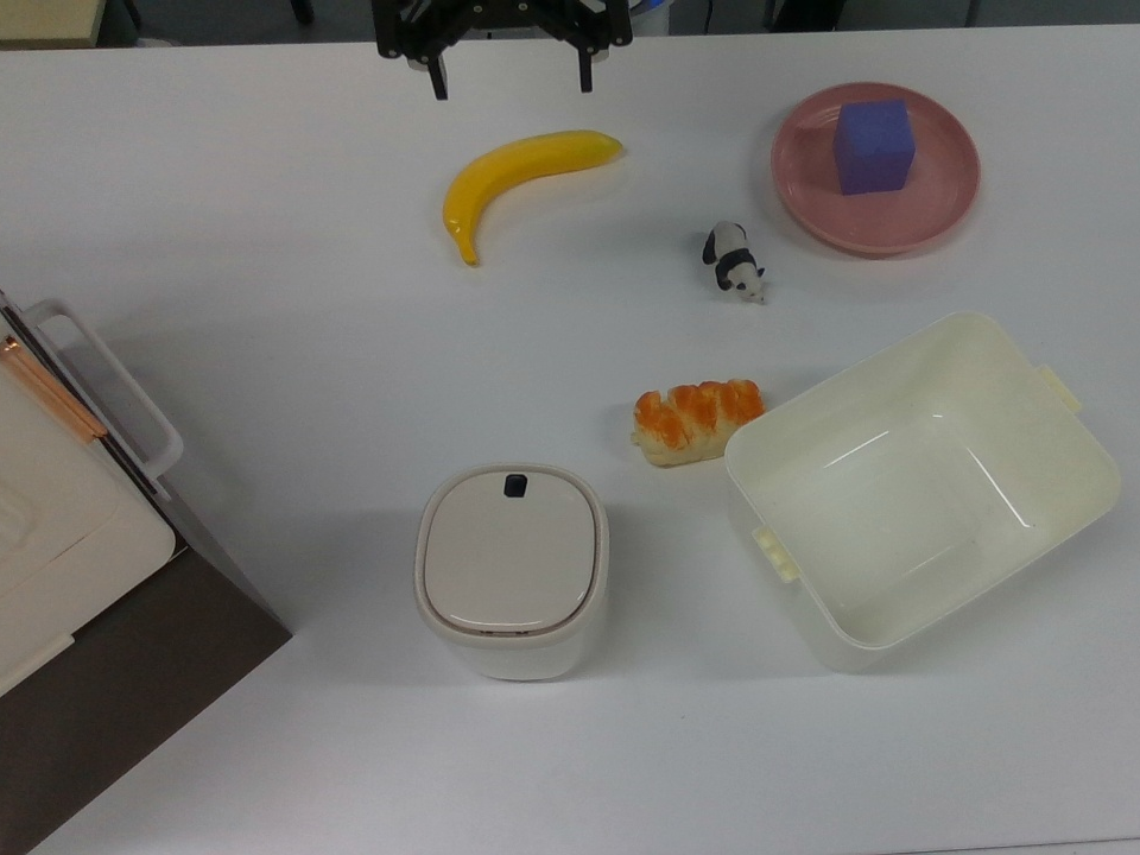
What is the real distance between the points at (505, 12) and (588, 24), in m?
0.056
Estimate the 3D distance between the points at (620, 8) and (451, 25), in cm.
9.7
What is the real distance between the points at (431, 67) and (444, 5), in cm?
5.3
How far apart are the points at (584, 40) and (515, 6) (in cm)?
5.6
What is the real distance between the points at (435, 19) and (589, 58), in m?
0.097
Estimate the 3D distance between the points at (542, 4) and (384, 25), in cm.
9.2
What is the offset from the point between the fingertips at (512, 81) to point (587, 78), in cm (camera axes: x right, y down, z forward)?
4.9, 0.2, -1.2
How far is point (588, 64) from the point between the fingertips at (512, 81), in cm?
5.7
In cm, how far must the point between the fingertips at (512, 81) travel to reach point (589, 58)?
5.7
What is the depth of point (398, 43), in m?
0.621
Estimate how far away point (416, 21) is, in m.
0.634
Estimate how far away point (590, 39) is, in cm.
63.5
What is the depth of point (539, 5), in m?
0.598
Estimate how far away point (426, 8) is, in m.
0.626
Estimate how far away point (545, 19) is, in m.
0.608
